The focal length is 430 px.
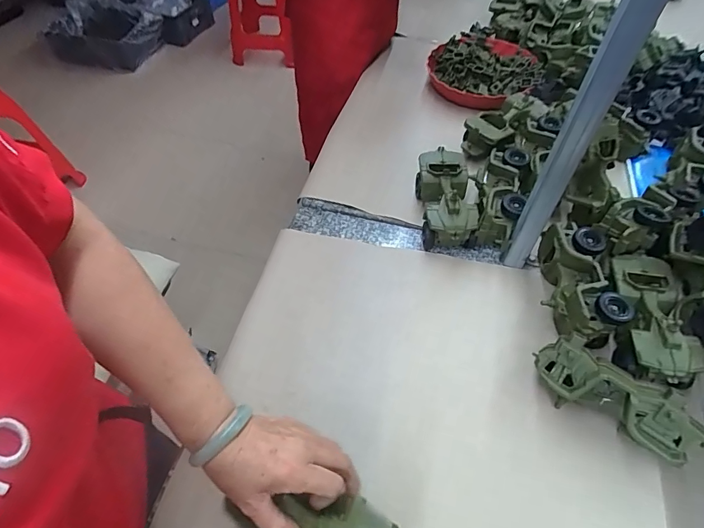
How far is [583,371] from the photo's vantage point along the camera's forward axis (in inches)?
19.82

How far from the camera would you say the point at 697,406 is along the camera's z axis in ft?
1.804

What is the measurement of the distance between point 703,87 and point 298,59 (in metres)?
0.873

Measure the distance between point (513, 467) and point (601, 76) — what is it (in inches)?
17.80

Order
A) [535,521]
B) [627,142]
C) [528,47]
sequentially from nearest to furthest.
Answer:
[535,521] < [627,142] < [528,47]

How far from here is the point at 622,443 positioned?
0.500 meters

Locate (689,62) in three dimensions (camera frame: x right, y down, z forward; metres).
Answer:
(0.685, -0.410, 0.867)

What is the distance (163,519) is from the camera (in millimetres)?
471

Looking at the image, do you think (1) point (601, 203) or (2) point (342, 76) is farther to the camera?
(2) point (342, 76)

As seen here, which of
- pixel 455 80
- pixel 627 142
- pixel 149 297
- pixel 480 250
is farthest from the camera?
pixel 455 80

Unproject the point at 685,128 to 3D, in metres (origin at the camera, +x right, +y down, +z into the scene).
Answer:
(0.644, -0.261, 0.825)

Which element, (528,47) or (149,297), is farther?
(528,47)

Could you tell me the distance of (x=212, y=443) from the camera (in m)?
0.362

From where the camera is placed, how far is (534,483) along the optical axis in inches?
19.62

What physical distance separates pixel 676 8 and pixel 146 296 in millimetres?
1599

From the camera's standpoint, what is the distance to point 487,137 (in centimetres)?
78.3

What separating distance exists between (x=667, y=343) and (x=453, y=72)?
671 millimetres

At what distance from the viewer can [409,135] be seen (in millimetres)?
1064

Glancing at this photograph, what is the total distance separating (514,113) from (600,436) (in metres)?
0.583

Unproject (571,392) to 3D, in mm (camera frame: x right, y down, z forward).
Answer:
(257, 151, 500)

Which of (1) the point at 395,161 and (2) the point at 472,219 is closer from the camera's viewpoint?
(2) the point at 472,219

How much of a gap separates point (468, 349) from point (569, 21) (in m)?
0.918

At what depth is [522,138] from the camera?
2.567 ft
